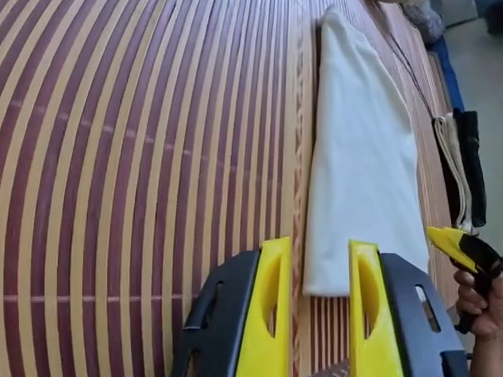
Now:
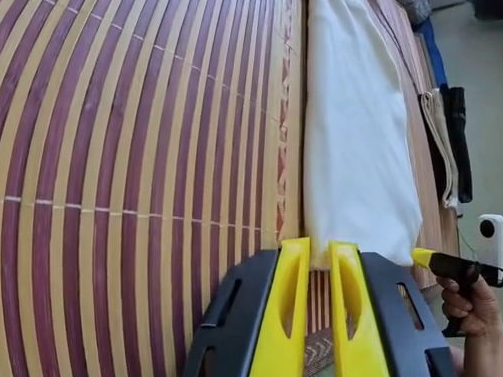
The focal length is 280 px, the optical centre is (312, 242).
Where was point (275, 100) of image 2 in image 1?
[289, 172]
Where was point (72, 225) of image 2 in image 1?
[135, 312]
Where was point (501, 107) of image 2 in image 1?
out of view
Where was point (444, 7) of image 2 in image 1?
[457, 24]
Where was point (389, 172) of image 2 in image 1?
[397, 215]
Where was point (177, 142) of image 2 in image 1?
[208, 234]
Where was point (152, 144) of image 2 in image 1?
[189, 240]
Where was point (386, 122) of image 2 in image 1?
[395, 166]
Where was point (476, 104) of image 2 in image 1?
[491, 122]
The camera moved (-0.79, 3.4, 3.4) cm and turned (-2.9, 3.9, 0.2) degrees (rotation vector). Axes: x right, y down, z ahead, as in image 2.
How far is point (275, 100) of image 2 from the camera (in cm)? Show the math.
Same point in image 1: (289, 172)
Lens distortion: too large to triangulate
Depth ≈ 18.7 cm
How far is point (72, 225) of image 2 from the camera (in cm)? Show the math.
Same point in image 1: (135, 312)
Lens distortion: too large to triangulate
Depth ≈ 7.7 cm
